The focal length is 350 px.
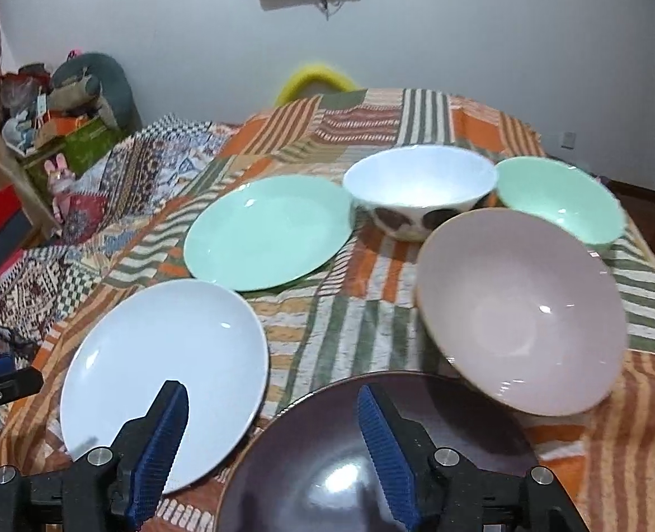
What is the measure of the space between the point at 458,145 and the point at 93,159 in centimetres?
150.6

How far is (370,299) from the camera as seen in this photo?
0.252m

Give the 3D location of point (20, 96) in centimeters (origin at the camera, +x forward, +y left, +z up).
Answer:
(112.5, 154.2, 99.6)

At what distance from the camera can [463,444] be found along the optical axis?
0.565 ft

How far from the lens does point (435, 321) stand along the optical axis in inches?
7.66

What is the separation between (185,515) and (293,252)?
0.247 m

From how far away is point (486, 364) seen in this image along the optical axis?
8.30 inches

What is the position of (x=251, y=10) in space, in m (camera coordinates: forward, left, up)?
(1.179, 0.264, 1.124)

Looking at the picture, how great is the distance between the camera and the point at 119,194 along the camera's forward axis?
0.830m

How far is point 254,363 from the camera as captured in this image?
0.233m

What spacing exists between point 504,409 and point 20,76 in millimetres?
2212

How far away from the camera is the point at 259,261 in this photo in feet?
1.093

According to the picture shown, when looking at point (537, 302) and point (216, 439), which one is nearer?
point (216, 439)

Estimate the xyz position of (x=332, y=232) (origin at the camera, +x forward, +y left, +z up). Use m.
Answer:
(0.337, -0.005, 0.032)

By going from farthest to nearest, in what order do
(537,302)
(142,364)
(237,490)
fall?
(142,364)
(537,302)
(237,490)

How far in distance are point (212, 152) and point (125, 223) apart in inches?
11.13

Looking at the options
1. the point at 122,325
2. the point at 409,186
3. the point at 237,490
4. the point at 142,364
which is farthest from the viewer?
the point at 409,186

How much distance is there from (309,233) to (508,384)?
0.236 m

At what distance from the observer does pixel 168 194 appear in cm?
72.6

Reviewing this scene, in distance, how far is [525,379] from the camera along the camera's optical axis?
19.7 cm

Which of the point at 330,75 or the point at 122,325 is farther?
the point at 330,75

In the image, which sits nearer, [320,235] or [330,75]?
[320,235]

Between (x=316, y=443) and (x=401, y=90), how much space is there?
782 mm
